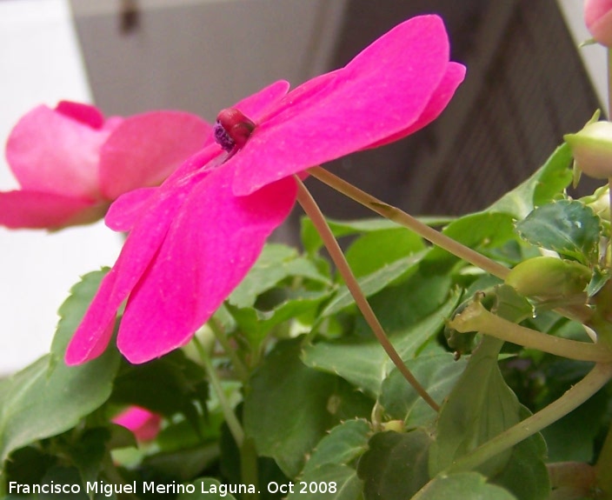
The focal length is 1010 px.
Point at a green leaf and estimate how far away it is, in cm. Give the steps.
Position in the image: (370, 351)
Opposite edges: (313, 367), (454, 308)
Apparent size = √((454 − 313)² + (367 − 308)²) = 153 px
Physical size ≈ 1.8 cm
Distance = focal length × physical size ÷ apparent size = 1010 × 1.8 ÷ 153 = 11.9 cm
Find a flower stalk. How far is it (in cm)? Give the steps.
Position in the image: (355, 288)
Opposite edges: (295, 178), (434, 410)
Apparent size = √((434 − 295)² + (410 − 178)²) = 270 px
Physical size ≈ 2.6 cm
Distance = focal length × physical size ÷ apparent size = 1010 × 2.6 ÷ 270 = 9.7 cm
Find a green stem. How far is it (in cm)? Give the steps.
Position in the image: (430, 235)
Opposite edges: (310, 170), (587, 318)
Apparent size = √((587 − 310)² + (318 − 170)²) = 314 px
Physical size ≈ 2.9 cm
Distance = focal length × physical size ÷ apparent size = 1010 × 2.9 ÷ 314 = 9.3 cm
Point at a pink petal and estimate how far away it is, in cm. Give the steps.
Position in the image: (349, 106)
Opposite edges: (233, 186), (447, 42)
Apparent size = √((447 − 233)² + (186 − 42)²) = 258 px
Physical size ≈ 2.2 cm
Distance = focal length × physical size ÷ apparent size = 1010 × 2.2 ÷ 258 = 8.6 cm
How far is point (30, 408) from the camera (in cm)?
12.4
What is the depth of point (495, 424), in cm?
9.2
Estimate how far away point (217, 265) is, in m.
0.081
